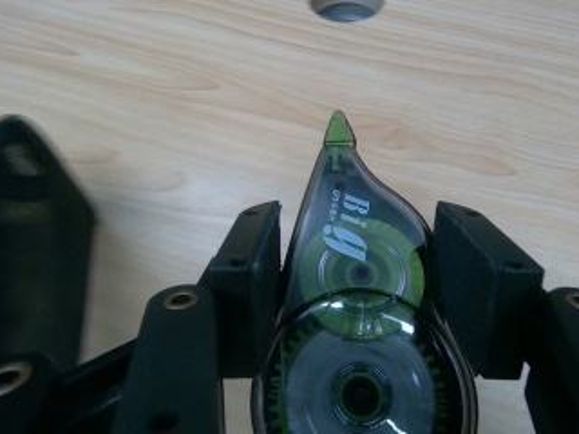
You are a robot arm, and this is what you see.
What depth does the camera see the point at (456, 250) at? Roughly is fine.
The depth is 8 centimetres.
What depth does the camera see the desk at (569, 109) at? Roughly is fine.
The depth is 19 centimetres.
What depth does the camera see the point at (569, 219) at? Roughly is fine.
The depth is 16 centimetres.
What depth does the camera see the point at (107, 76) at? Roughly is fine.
The depth is 24 centimetres.
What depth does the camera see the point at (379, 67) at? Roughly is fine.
The depth is 22 centimetres.
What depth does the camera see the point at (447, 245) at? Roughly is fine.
The depth is 9 centimetres.
